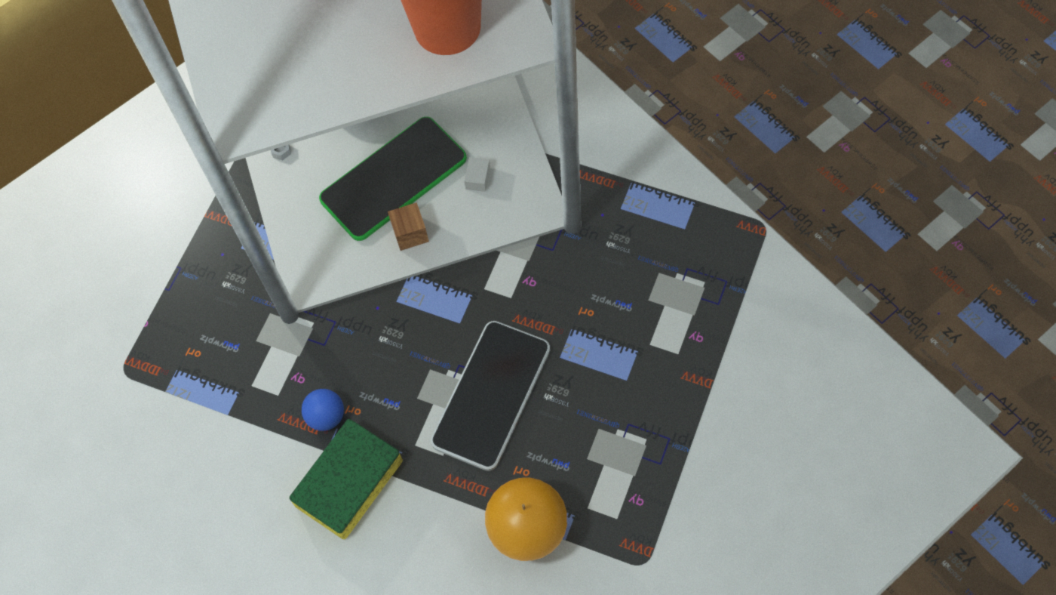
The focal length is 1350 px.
Can you tell how far the ball at (322, 409) is from the camera?
Around 126 cm.

What's the distance from my viewpoint to the sponge at (346, 479)?
The depth is 125 cm.

What distance separates the cube at (408, 226) from the camera?
I'd say 134 cm.

Along the viewing direction, how far away is pixel (309, 447)?
Depth: 129 cm.

Range to pixel (367, 260)?
Approximately 137 cm.

